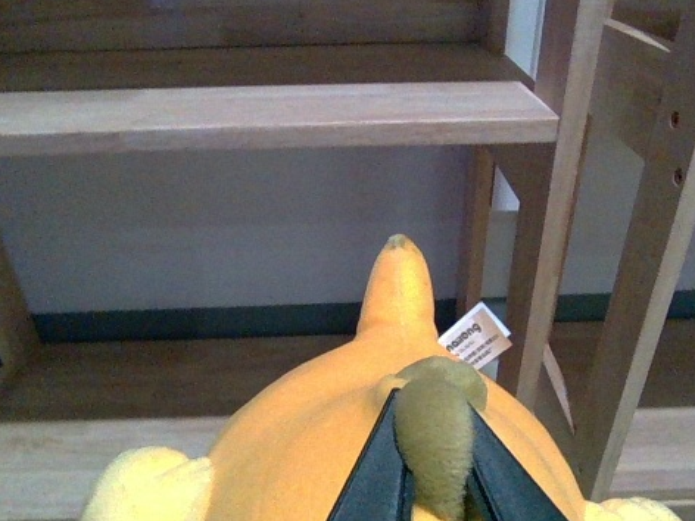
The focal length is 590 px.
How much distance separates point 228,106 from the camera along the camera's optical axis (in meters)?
0.449

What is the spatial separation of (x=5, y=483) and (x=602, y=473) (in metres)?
0.639

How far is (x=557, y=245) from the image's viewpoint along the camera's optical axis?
44.2 cm

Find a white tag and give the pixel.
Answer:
(476, 336)

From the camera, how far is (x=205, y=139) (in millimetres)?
410

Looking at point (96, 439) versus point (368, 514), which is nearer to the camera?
point (368, 514)

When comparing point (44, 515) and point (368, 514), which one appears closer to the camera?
point (368, 514)

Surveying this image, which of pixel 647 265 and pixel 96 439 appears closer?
pixel 647 265

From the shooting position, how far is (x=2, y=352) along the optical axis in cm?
80.1

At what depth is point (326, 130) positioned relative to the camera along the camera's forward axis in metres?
0.406

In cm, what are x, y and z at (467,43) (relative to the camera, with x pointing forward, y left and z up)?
(61.2, -12.6, 22.7)

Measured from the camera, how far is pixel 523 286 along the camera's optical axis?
0.487 m

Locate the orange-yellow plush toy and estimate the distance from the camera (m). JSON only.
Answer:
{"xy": [299, 480], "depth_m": 0.118}

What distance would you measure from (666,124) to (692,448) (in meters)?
0.472

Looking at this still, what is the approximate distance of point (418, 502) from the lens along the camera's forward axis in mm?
78

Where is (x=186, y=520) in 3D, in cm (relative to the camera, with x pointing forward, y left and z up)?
(15.6, 4.3, -7.0)

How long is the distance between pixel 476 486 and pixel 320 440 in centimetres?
5.5

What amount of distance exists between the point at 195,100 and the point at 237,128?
7.5 centimetres

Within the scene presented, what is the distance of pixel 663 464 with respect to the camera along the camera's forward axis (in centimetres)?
65.1
